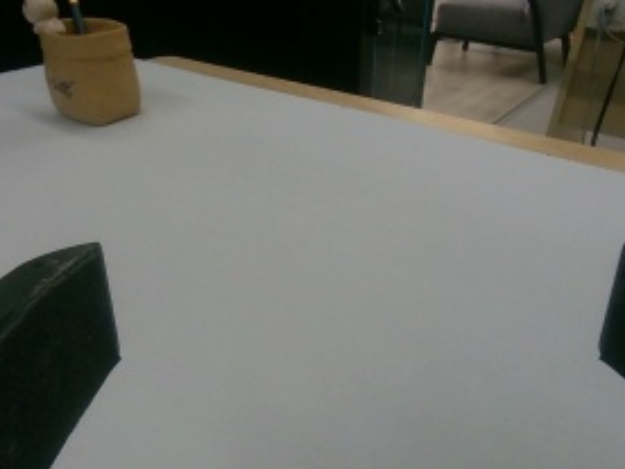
<question>Is there more horizontal room between the tan cup and the right edge of the photo than between it and the left edge?</question>
<answer>Yes.</answer>
<question>If this photo were printed mirror-reversed across a two-page spread, which page would the tan cup be on, left or right?</question>
<answer>Right.</answer>
